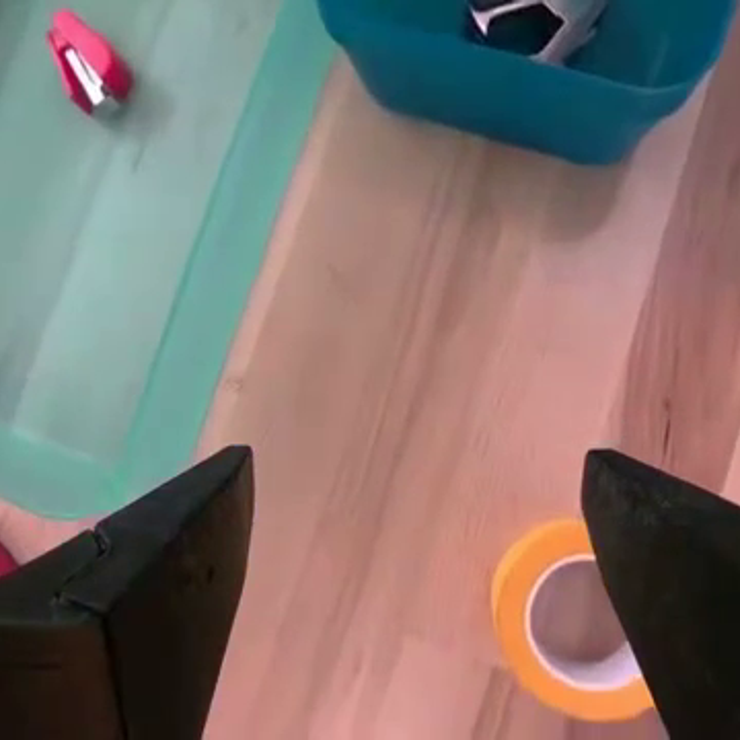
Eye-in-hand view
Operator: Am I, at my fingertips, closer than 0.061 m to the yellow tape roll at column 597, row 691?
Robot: Nope.
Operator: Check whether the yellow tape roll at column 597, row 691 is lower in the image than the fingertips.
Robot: Yep.
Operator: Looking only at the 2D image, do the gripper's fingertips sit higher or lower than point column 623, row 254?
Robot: Lower.
